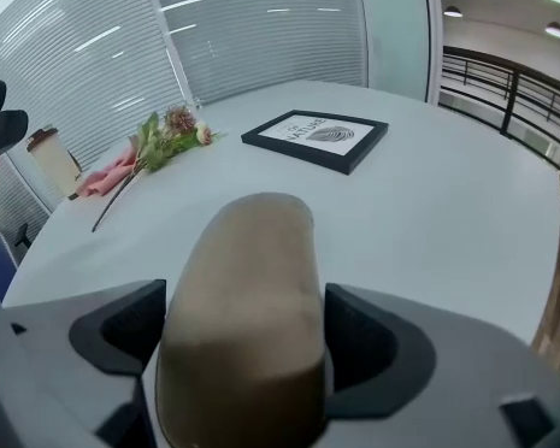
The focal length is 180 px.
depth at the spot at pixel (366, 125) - 10 inches
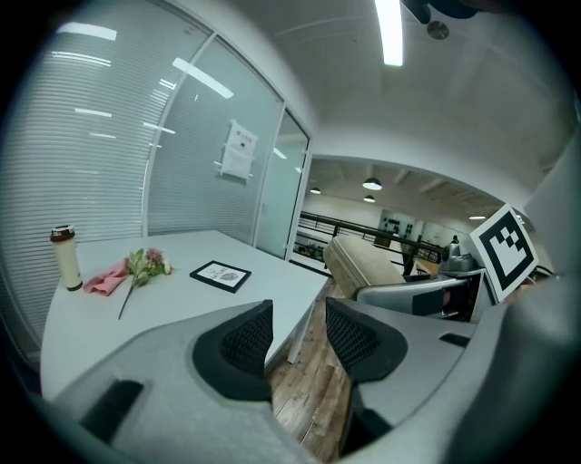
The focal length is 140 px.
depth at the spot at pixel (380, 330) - 2 inches
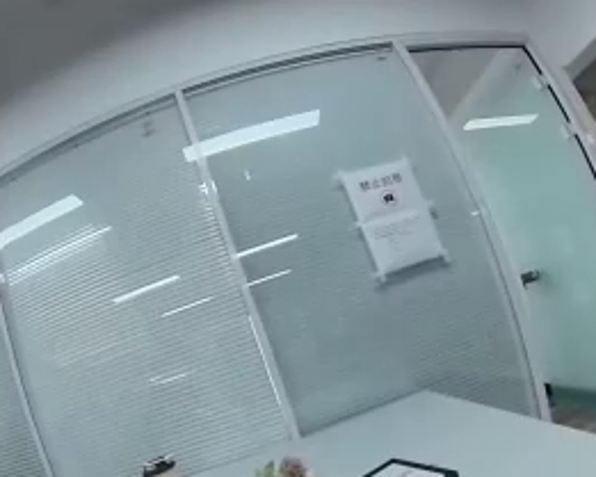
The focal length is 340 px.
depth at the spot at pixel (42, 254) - 53 inches
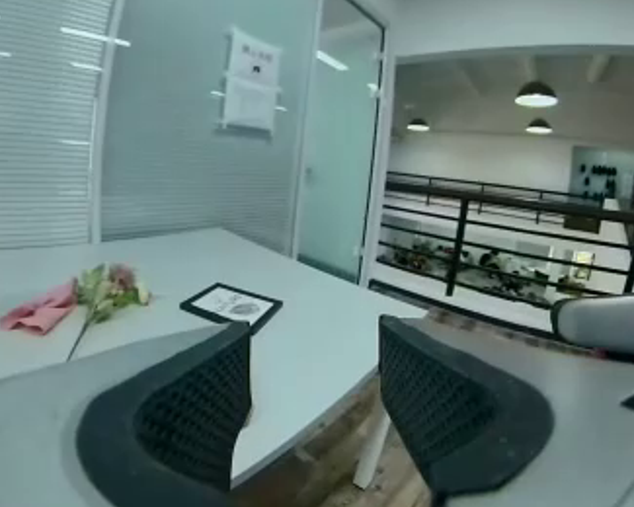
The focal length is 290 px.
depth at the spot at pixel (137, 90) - 35 inches
